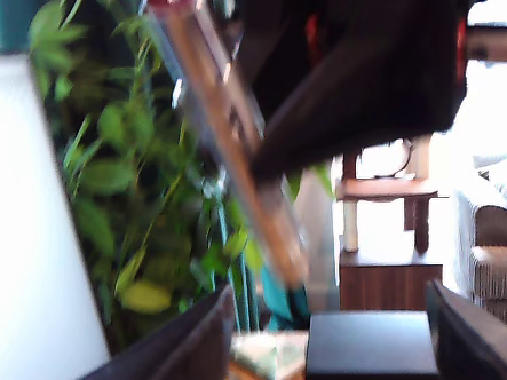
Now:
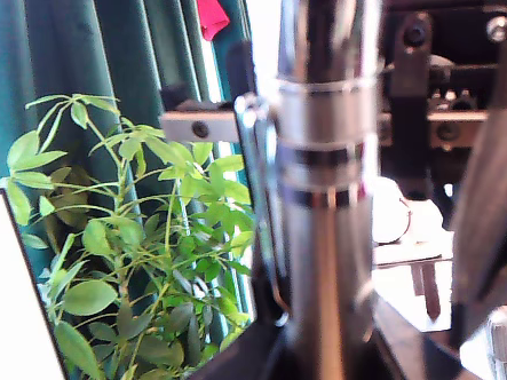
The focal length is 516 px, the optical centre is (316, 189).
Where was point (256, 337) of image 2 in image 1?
on the gripper
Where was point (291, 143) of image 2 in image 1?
moved
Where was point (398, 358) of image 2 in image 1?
moved
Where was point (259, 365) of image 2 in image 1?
on the gripper
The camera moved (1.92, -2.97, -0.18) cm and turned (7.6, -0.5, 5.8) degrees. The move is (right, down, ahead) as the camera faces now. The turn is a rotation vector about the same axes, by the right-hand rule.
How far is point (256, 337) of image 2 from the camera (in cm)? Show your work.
Match in image 1: it moves with the camera, so can't triangulate
Estimated depth ≈ 10.1 cm
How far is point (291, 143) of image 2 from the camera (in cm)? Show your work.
Match in image 1: it moved, so can't triangulate
Estimated depth ≈ 8.1 cm
